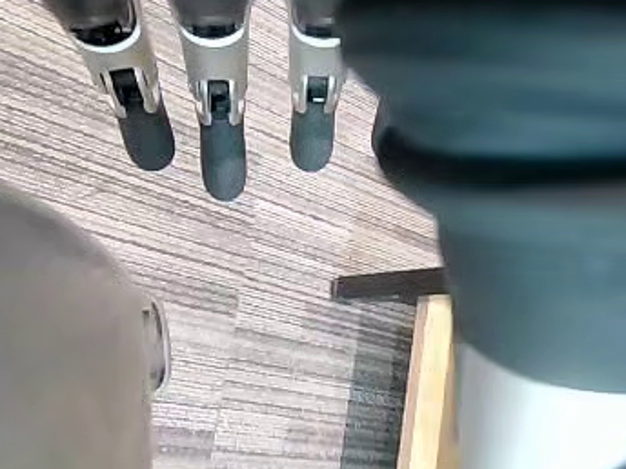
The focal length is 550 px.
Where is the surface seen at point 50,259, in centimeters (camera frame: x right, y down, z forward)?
(-4.2, 0.4, 8.4)

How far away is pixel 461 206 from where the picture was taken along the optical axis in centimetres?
5.5

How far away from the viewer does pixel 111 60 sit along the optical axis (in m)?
0.119

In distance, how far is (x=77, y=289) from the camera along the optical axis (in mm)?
85

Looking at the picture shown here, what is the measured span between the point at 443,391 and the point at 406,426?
41 millimetres

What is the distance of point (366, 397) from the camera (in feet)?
1.745

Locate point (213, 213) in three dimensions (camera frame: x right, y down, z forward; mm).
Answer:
(-83, -18, 454)

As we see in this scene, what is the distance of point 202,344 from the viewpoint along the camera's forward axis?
0.434 metres

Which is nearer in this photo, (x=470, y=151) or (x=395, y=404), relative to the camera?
(x=470, y=151)

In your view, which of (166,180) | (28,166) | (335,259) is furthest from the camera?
(335,259)

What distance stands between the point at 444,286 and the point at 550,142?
387 millimetres

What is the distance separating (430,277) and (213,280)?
0.562 feet

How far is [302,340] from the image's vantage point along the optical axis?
0.495 meters

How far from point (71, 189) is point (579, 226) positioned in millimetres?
389

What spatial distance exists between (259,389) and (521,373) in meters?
0.423

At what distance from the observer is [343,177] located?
545 mm

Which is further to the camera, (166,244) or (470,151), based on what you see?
(166,244)

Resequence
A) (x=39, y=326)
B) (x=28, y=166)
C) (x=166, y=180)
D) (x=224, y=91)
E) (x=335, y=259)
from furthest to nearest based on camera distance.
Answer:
(x=335, y=259), (x=166, y=180), (x=28, y=166), (x=224, y=91), (x=39, y=326)

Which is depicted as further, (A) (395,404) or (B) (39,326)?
(A) (395,404)

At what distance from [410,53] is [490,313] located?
0.028 m

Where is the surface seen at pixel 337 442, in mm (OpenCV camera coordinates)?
(22, 193, 506)

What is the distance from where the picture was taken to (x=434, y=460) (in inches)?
17.35

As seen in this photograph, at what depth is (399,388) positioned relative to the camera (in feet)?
1.829
